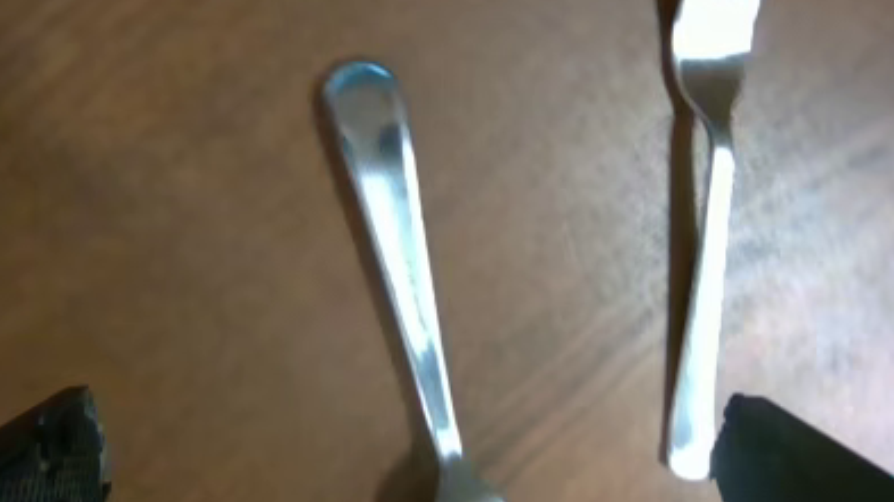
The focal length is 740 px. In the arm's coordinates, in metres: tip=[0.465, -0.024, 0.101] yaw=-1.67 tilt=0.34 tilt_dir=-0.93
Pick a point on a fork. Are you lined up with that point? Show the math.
Fork: at (713, 37)
Going straight down, the gripper lands at: (310, 210)
Error right in the picture ≈ 0.117 m
Error up in the picture ≈ 0.045 m
Picture right, in the arm's axes = (cos(yaw), sin(yaw)) = (cos(-1.67), sin(-1.67)) = (-0.099, -0.995)
Picture up, in the arm's axes = (-sin(yaw), cos(yaw)) = (0.995, -0.099)
Move = error right × picture right + error up × picture up = 0.117 × (-0.099, -0.995) + 0.045 × (0.995, -0.099) = (0.033, -0.121) m
Goal = tip + move = (0.465, -0.024) + (0.033, -0.121) = (0.498, -0.145) m
Distance to move = √(0.033² + (-0.121)²) = 0.125 m
Lined up (within 0.02 m)? 0.125 ≥ 0.02, so no
